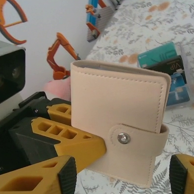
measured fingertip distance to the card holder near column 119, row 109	5.5 centimeters
